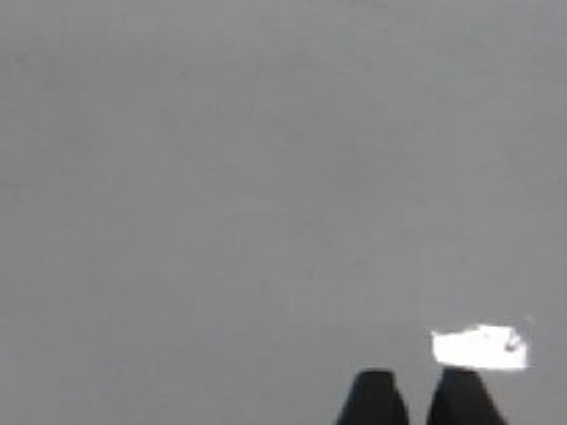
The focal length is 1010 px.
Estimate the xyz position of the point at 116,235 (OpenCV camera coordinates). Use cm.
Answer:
(-2.5, 0.3, 15.8)

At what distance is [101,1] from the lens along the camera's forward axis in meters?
0.159

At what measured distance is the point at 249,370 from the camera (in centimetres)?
15.6

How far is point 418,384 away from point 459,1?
7.1 cm

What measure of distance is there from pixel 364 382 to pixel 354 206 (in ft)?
0.167

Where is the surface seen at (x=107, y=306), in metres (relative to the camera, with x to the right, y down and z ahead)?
(-0.026, 0.014, 0.158)

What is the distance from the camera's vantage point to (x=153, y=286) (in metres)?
0.158

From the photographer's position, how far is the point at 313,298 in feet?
0.511

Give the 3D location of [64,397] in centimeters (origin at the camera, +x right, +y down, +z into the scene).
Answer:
(-3.2, 2.7, 15.8)

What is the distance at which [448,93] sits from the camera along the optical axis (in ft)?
0.507

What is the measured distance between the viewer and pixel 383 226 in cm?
15.5

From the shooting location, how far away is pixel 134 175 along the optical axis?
158mm

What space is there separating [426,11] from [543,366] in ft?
0.190

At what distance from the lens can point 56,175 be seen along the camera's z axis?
6.27 inches

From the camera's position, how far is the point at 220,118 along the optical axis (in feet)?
0.517

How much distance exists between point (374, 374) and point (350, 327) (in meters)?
0.043

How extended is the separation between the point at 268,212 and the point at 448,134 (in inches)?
1.19

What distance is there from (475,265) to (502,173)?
0.59 inches
